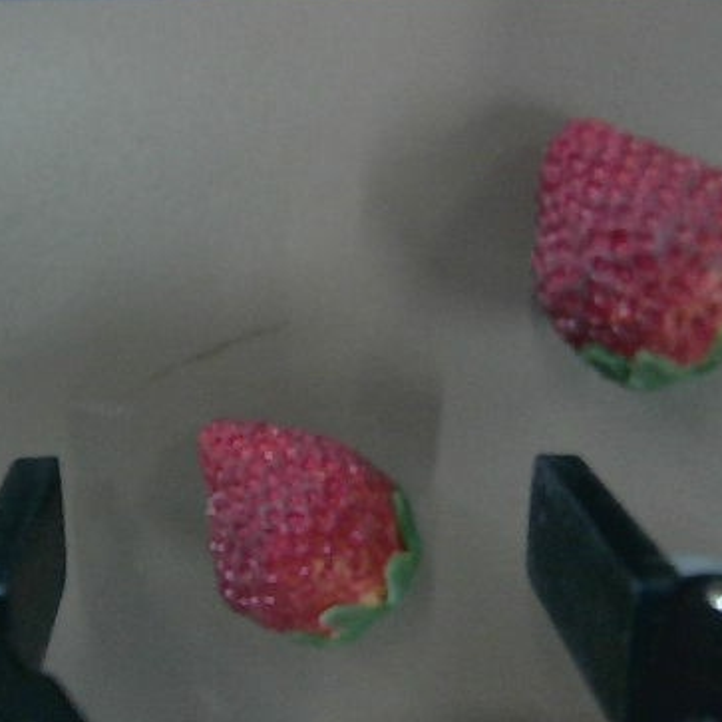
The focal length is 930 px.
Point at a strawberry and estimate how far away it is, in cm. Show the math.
Location: (653, 247)
Edge pixels: (646, 389), (654, 142)
Apparent span = √((654 − 646)² + (389 − 142)²) = 247 px
True span ≈ 3.5 cm
Distance = focal length × true span / apparent span = 930 × 3.5 / 247 = 13.2 cm
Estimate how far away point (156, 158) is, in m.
0.14
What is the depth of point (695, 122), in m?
0.15
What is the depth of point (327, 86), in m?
0.14
